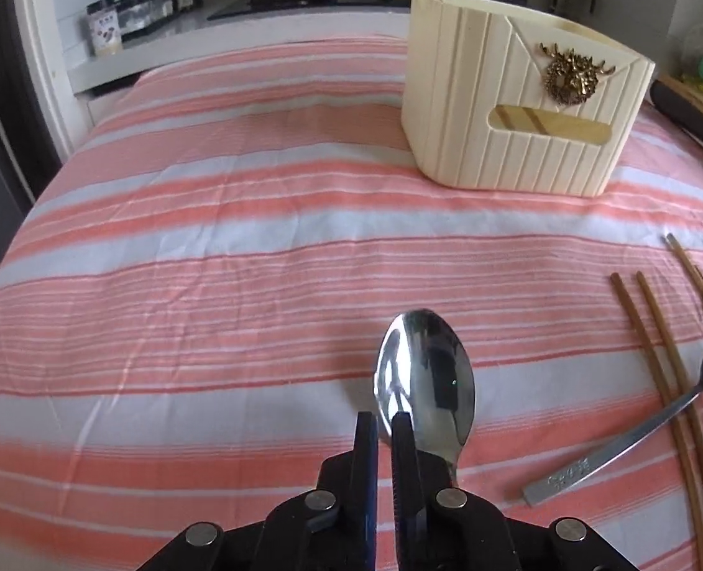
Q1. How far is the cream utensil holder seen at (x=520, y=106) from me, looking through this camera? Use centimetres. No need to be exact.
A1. The cream utensil holder seen at (x=520, y=106) sits about 20 cm away.

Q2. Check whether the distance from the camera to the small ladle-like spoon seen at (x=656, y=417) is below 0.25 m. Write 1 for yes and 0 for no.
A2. 1

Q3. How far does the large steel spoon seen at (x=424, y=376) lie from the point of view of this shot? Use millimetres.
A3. Roughly 141 mm from the viewpoint.

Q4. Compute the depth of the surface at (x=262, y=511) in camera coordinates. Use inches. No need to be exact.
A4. That's 5 in.

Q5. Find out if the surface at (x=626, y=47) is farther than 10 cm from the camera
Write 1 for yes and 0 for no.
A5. 1

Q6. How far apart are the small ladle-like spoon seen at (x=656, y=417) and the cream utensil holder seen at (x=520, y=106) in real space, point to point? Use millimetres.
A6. Straight line: 192 mm.

